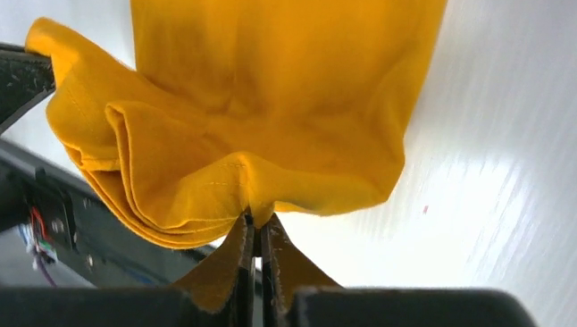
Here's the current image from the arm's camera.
Q: distance between the surface at (x=418, y=171) and the surface at (x=564, y=181)? Roughly is fine. 6 cm.
Of the two, the surface at (x=418, y=171) and the surface at (x=232, y=180), which one is farther back? The surface at (x=418, y=171).
camera to the surface at (x=374, y=179) longer than camera to the surface at (x=284, y=194)? Reply YES or NO. YES.
how far away is the surface at (x=387, y=80) from the camera in this shot
Roughly is fine. 20 cm.
How far away from the viewer does the surface at (x=420, y=110) sit? Roughly is fine. 20 cm.
What is the distance between the camera and the surface at (x=564, y=181)? Roughly is fine. 17 cm.
